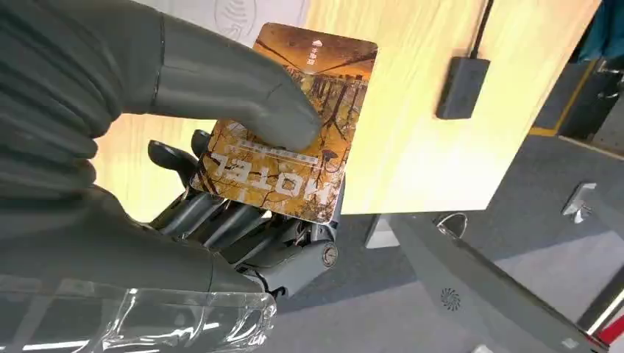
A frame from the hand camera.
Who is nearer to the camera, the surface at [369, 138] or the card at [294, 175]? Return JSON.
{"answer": "card at [294, 175]"}
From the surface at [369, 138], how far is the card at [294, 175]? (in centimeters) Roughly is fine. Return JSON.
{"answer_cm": 24}
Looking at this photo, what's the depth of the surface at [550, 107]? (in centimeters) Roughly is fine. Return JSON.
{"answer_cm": 194}
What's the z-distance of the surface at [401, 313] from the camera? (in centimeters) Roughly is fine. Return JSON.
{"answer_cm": 230}
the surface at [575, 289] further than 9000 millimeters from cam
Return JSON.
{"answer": false}
